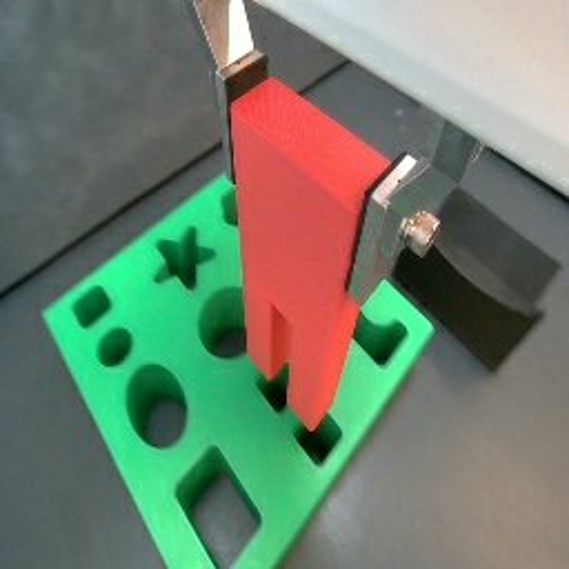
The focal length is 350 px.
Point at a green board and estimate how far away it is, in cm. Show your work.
Position in the image: (158, 325)
Opposite edges: (79, 287), (340, 467)
Size in the image = sqrt((340 - 79)**2 + (467 - 287)**2) = 317 px
Actual size ~ 24.1 cm
Distance = focal length * actual size / size in the image = 350 * 24.1 / 317 = 26.6 cm
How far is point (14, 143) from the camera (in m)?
0.340
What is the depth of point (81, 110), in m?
0.367
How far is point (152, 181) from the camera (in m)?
0.421
